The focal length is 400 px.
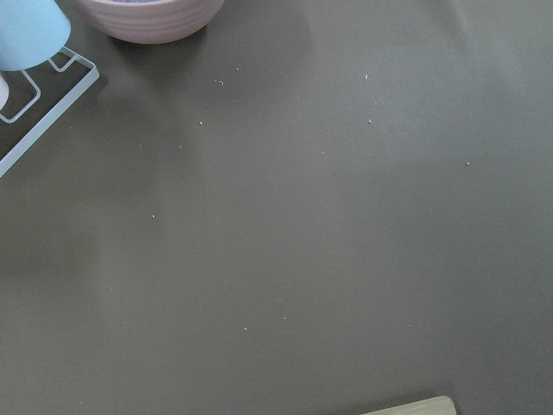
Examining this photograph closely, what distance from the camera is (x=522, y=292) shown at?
38.6 centimetres

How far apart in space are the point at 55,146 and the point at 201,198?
15.3cm

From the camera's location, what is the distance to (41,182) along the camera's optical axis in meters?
0.378

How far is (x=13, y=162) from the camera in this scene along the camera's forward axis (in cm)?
38.1

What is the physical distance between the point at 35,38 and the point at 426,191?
376 millimetres

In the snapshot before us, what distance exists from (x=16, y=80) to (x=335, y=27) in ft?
1.167

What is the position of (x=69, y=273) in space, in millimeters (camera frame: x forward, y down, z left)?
(351, 56, 181)

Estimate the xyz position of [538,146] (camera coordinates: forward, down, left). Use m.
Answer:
(0.450, -0.071, -0.294)

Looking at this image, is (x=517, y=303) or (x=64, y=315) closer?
(x=64, y=315)

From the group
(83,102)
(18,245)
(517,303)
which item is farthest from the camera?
(83,102)

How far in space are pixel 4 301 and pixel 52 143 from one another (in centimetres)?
15.3

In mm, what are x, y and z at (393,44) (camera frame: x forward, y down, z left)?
(483, -199, -140)

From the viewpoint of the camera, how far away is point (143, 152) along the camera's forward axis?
400 millimetres

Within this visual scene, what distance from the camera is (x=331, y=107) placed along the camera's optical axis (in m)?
0.441

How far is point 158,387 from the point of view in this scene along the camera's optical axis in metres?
0.325

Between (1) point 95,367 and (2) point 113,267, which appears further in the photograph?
(2) point 113,267

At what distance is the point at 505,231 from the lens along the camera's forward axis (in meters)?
0.408

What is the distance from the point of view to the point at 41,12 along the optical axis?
0.310 meters

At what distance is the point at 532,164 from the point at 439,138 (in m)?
0.107

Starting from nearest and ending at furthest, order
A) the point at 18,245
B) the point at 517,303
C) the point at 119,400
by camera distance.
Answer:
the point at 119,400 → the point at 18,245 → the point at 517,303

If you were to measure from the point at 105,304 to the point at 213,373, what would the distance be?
110 millimetres

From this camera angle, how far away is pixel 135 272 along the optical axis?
0.356 meters

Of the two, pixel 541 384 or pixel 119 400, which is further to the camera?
pixel 541 384
